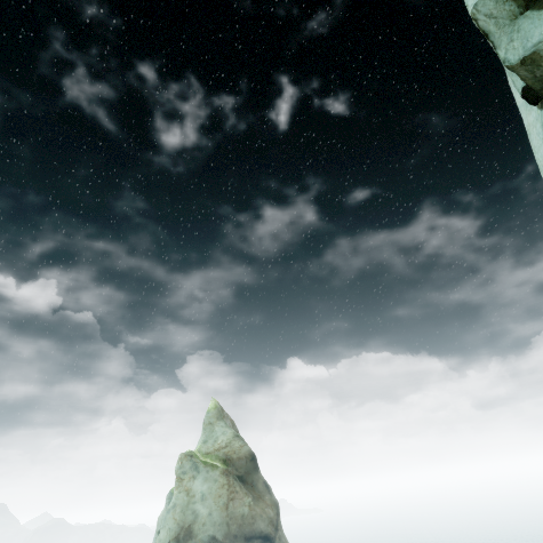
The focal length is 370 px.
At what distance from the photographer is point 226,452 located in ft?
141

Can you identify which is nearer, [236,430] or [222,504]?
[222,504]

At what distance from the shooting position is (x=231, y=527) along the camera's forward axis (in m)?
37.5

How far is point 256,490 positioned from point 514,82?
1793 inches

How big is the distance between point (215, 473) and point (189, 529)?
5451 mm

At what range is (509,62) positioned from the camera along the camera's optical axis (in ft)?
19.5

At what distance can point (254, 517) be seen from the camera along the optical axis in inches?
1516

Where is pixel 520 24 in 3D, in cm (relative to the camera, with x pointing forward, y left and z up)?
(559, -408, 401)

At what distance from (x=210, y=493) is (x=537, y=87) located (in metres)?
44.1

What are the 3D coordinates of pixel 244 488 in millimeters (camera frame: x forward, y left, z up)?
(40382, 2682, -23892)

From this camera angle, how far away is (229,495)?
39347 mm

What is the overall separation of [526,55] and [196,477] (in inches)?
1790

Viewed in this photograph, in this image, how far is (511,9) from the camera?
5605mm

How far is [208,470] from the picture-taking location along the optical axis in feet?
135

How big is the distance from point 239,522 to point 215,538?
2618 millimetres

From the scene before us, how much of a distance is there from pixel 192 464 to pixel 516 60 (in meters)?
45.5

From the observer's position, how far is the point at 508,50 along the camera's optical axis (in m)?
5.90

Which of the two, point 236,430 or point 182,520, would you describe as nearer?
point 182,520

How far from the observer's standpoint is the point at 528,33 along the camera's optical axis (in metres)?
5.53

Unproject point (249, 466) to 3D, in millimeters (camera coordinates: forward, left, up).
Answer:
(42950, 2189, -22897)
